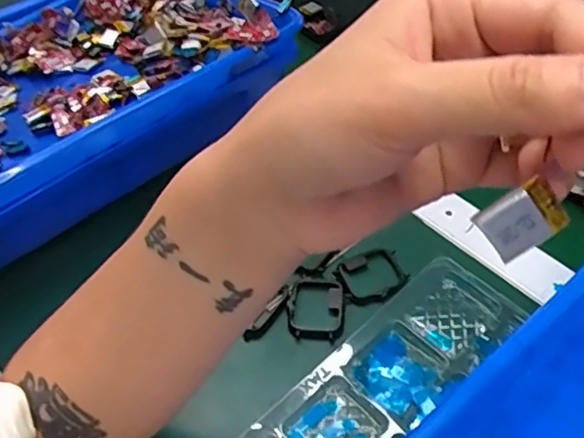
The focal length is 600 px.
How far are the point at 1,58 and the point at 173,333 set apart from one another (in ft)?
1.440

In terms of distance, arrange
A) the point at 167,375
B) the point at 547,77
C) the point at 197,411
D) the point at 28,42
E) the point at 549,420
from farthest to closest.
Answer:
the point at 28,42 → the point at 197,411 → the point at 549,420 → the point at 167,375 → the point at 547,77

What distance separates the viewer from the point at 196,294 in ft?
0.718

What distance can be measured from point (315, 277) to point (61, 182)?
190mm

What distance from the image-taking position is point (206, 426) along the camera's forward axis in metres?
0.380

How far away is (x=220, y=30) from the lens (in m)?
0.473

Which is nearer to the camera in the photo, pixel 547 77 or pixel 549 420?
pixel 547 77

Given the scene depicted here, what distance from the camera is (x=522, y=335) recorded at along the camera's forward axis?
13.06 inches

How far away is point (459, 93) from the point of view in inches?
5.31

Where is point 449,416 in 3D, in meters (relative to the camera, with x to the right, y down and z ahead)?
(0.080, 0.100, 0.302)

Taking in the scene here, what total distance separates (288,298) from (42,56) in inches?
12.74

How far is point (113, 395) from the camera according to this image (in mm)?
260

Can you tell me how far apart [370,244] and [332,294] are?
5.4 cm

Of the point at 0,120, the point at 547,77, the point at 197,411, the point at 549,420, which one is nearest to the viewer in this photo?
the point at 547,77

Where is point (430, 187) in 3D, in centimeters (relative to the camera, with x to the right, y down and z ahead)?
(4.7, -1.1, 20.2)

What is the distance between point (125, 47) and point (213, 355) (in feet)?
1.251

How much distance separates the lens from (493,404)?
1.059 feet

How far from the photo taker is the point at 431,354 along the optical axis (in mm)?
375

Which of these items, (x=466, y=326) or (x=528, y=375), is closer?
(x=528, y=375)

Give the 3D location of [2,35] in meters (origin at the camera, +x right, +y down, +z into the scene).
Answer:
(-0.282, -0.178, 0.582)

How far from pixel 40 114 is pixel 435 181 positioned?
1.216 feet

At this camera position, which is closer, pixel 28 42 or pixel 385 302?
pixel 385 302

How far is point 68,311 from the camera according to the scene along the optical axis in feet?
0.875
